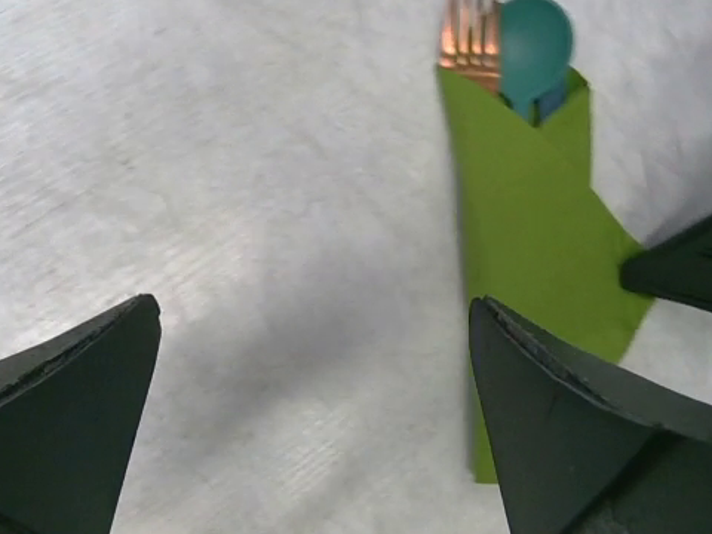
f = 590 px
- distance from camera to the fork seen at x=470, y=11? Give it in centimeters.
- Approximately 26.2 cm.
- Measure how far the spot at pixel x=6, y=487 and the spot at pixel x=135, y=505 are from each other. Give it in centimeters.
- Approximately 16.4 cm.
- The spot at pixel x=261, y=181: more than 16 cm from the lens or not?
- Yes.
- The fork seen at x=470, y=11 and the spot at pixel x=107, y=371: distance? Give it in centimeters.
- Approximately 22.6 cm.
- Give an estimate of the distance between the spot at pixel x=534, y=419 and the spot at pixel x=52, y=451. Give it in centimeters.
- Approximately 8.1 cm.
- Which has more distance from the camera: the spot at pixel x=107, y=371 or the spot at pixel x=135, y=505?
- The spot at pixel x=135, y=505.
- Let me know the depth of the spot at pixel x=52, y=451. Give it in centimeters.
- Approximately 9.4 cm.
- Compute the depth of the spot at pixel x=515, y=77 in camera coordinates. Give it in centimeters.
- Approximately 26.1 cm.
